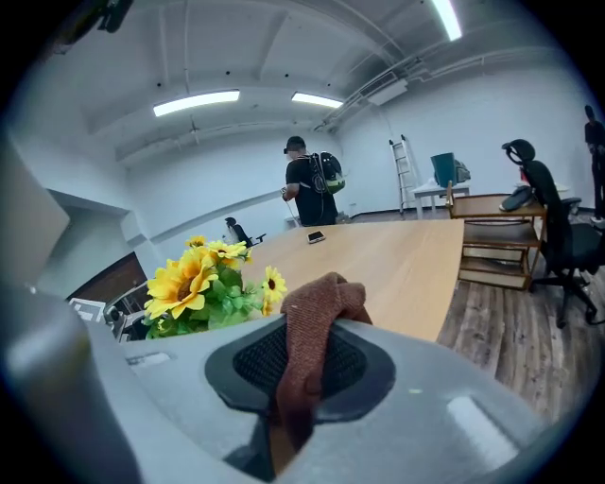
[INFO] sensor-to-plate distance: Not in this picture
